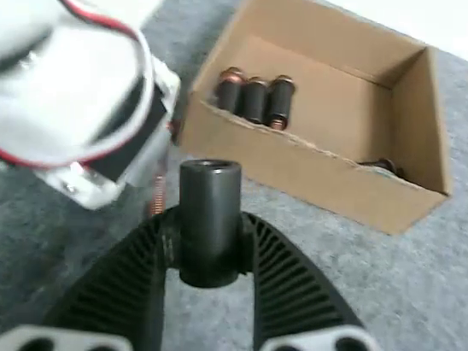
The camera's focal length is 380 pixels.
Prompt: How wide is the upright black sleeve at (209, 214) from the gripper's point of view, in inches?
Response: 0.7 inches

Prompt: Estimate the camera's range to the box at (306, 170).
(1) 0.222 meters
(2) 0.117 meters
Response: 1

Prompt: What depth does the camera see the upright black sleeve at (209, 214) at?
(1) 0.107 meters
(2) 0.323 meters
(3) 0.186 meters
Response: 1

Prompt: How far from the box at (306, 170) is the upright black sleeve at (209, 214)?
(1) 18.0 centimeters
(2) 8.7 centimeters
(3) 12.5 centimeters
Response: 3

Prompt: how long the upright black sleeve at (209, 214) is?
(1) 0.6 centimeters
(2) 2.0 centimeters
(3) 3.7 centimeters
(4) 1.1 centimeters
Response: 3

